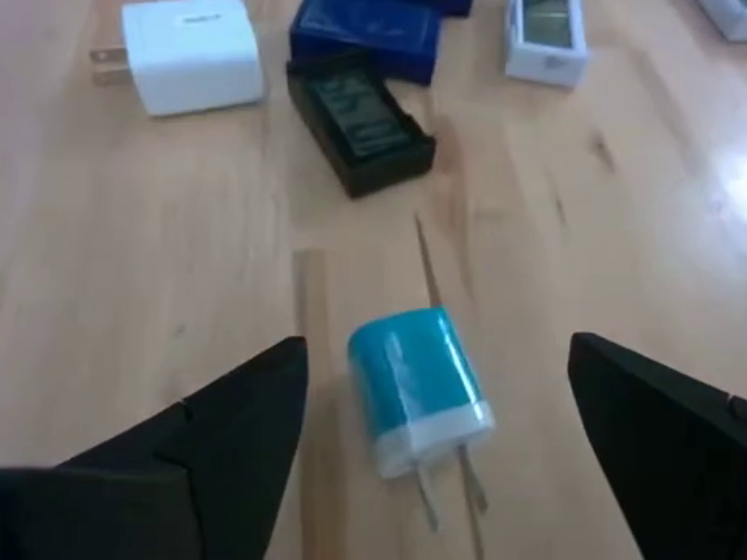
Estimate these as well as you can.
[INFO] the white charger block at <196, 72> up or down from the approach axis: up
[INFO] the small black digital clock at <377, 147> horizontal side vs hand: left
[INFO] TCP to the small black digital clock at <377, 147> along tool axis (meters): 0.092
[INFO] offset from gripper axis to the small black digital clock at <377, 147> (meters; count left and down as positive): (0.020, -0.036)
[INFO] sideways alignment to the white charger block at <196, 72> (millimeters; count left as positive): 86
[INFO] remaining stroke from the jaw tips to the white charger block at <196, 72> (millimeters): 102
